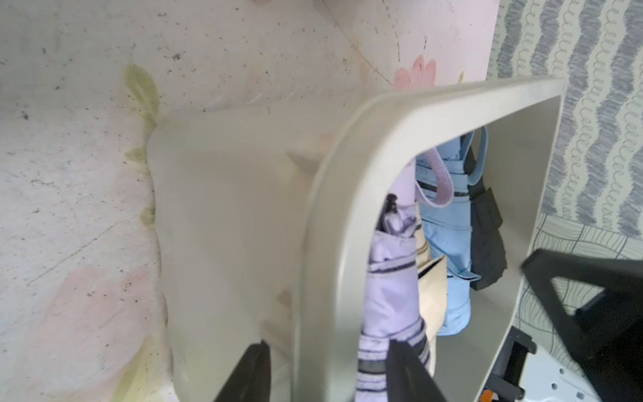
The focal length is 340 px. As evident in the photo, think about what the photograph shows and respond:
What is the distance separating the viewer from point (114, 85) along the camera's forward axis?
15.8 centimetres

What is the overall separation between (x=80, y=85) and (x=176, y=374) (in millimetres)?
161

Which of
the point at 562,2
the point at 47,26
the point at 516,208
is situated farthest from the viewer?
the point at 562,2

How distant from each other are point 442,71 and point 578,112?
11.65 inches

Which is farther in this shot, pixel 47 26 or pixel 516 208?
pixel 516 208

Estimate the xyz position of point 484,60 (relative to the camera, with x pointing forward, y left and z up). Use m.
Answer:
(0.524, -0.261, 0.211)

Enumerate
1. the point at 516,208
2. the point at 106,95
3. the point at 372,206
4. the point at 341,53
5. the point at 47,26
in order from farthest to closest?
the point at 516,208 → the point at 341,53 → the point at 106,95 → the point at 47,26 → the point at 372,206

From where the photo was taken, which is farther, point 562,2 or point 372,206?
point 562,2

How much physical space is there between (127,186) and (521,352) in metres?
0.407

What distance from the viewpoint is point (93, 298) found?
0.587ft

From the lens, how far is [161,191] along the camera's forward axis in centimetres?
17.1

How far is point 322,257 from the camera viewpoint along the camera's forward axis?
69 millimetres

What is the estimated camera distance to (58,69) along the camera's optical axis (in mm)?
141

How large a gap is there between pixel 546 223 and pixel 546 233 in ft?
0.055

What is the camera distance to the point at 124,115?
0.541 feet

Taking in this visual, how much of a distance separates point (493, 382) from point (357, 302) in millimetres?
368

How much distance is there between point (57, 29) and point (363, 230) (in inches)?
5.97

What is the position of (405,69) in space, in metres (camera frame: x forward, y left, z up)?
(0.351, -0.090, 0.131)

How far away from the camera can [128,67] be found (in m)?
0.160

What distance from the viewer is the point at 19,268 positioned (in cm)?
15.2

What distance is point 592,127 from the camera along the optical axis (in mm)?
536

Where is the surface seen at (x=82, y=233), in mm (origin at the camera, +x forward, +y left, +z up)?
(166, 113, -14)

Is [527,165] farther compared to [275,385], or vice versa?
[527,165]
